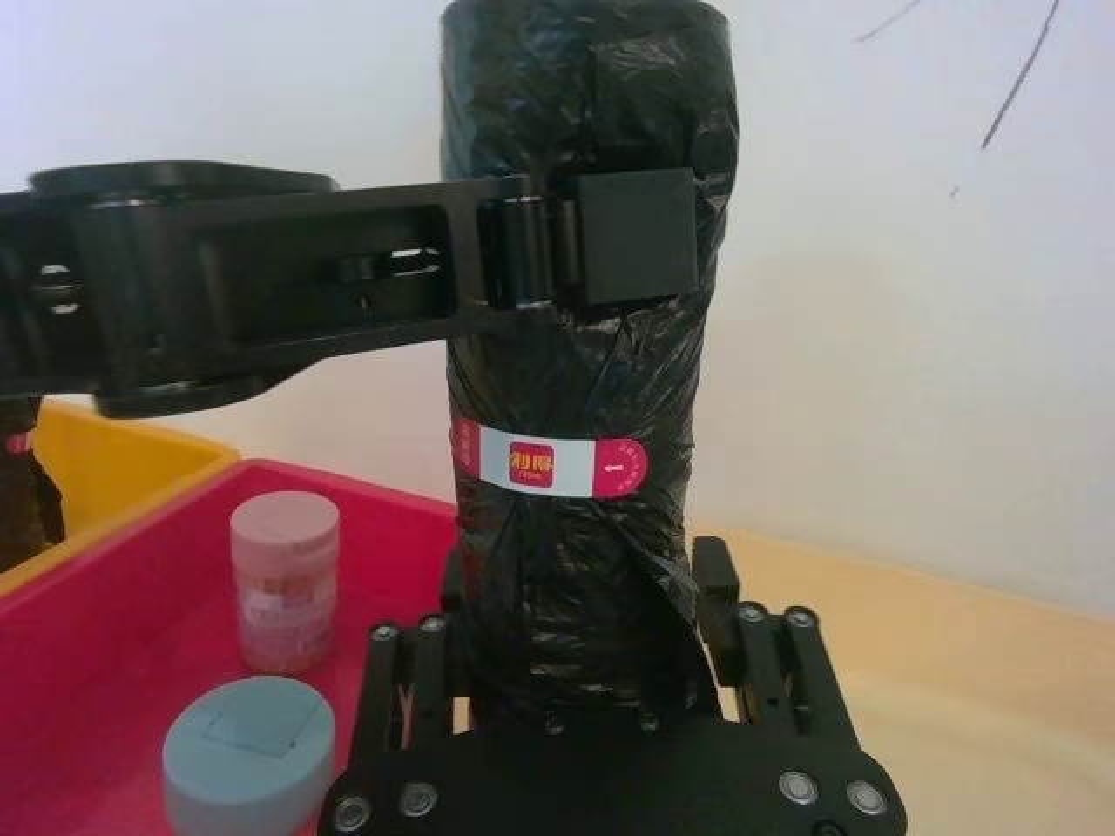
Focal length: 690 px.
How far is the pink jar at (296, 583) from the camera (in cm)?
31.4
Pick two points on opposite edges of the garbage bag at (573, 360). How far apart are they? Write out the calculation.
Physical span: about 4.0 cm
Edges: (448, 360), (699, 360)
Span in pixels = 699 - 448 = 251 px
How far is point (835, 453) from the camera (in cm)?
43.2
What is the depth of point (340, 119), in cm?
43.5
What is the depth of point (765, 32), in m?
0.359
